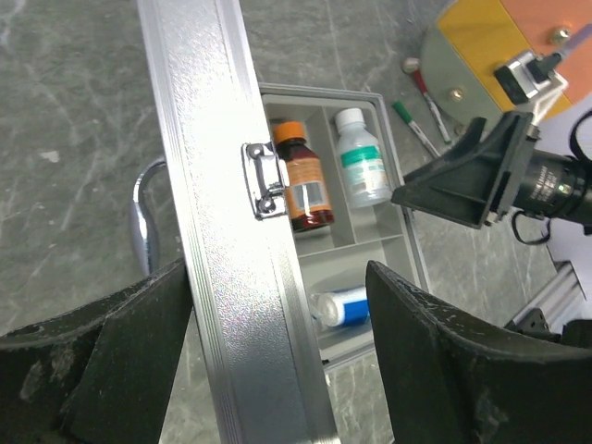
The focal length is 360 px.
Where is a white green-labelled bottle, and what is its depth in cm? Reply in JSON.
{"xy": [358, 150], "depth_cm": 35.9}
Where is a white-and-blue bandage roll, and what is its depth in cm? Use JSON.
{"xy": [339, 307], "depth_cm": 32.2}
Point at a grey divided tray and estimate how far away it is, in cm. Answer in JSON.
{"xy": [336, 252], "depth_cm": 37.2}
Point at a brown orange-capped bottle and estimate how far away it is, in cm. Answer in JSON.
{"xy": [307, 196], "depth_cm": 31.5}
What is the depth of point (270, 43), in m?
0.486
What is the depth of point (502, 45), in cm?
50.3
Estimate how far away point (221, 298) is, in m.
0.135
